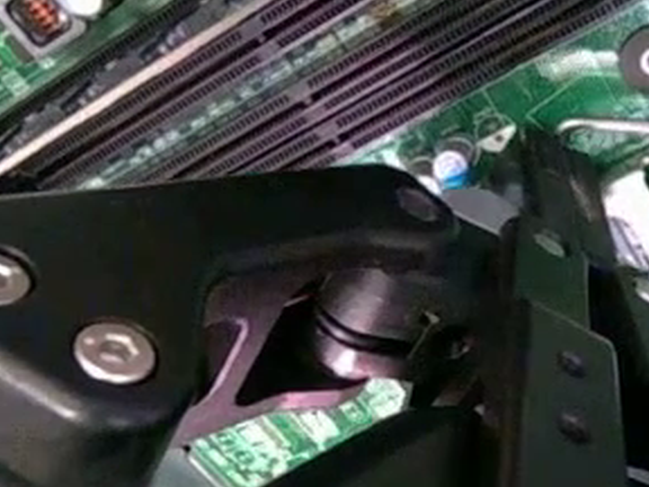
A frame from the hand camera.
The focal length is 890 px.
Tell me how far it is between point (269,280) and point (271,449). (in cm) 11.3 cm or so.
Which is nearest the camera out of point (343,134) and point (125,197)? Point (125,197).
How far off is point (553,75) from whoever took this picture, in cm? I'd estimate 14.7 cm.
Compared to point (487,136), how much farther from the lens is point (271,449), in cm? I'd say 4.8 cm.
